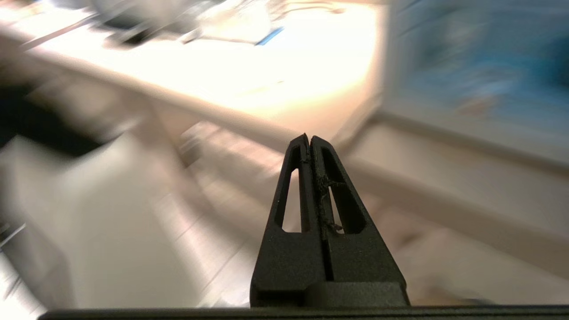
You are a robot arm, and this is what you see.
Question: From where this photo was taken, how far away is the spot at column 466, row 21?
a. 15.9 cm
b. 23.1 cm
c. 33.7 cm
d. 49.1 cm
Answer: d

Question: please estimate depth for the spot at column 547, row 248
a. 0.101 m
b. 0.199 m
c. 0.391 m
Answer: c

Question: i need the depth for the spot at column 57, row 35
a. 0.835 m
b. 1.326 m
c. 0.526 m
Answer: b

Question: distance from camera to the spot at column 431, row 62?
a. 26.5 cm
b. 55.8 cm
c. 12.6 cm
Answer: b

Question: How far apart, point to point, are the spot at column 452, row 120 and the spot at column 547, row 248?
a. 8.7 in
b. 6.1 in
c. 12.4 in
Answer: a

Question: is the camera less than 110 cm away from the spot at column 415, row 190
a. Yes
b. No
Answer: a

